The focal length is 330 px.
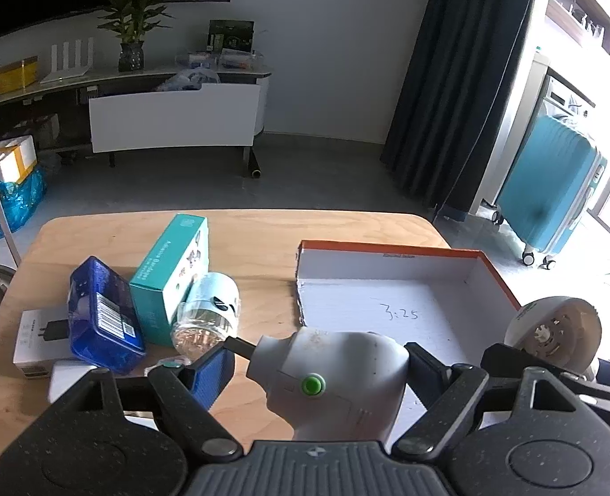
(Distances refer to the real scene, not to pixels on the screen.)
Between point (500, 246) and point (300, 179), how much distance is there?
0.896 m

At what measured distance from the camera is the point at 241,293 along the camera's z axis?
31.1 cm

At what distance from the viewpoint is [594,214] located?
1.800 m

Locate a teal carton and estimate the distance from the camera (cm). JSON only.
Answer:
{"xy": [170, 275], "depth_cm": 22.2}

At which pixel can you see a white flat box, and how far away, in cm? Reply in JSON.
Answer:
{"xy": [39, 338], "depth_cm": 19.5}

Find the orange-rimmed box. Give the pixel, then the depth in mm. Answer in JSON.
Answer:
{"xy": [391, 253], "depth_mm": 336}

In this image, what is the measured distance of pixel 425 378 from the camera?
0.104 metres

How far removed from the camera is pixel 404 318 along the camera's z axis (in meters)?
0.314

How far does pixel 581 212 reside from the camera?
3.213ft

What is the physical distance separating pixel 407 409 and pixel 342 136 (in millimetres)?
1556

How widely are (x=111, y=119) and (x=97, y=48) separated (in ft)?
1.643

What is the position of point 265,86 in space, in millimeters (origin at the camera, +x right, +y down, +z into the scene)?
(-151, -599, 1120)

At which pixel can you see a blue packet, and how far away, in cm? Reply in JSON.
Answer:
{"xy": [102, 315], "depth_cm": 19.8}

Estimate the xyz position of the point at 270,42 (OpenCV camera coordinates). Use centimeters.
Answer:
(-15.5, -89.1, 123.1)

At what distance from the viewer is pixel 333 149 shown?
1.623 metres

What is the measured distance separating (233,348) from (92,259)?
18.0 cm

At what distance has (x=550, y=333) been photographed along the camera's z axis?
4.45 inches

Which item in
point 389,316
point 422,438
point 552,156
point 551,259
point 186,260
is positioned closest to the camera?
point 422,438

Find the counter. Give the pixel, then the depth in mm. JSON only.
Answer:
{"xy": [254, 231], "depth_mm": 391}

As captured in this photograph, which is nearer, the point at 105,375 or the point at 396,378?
the point at 105,375

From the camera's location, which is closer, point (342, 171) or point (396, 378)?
point (396, 378)

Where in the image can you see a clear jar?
(207, 313)

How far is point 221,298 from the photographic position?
0.248 meters
